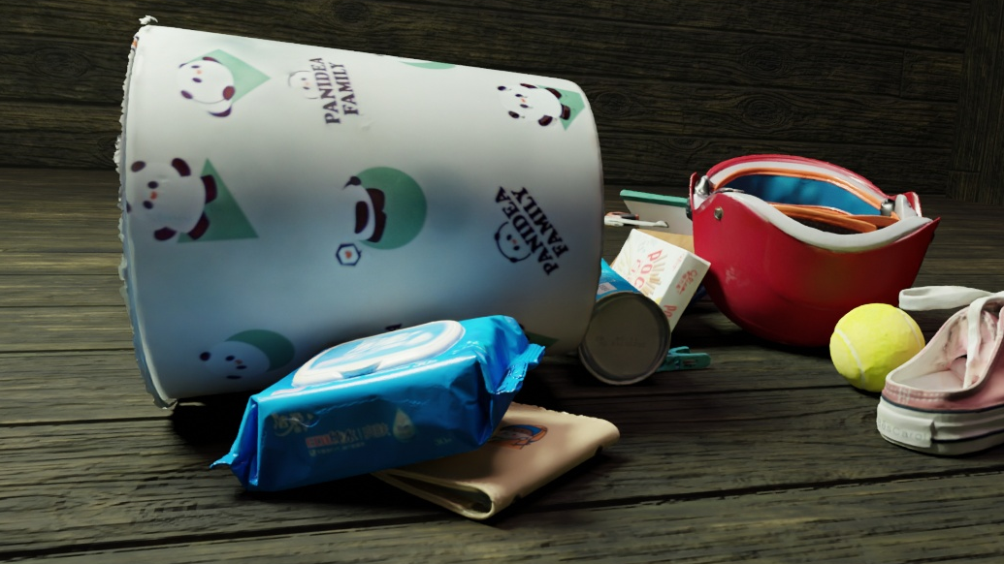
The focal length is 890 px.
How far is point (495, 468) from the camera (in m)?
0.456
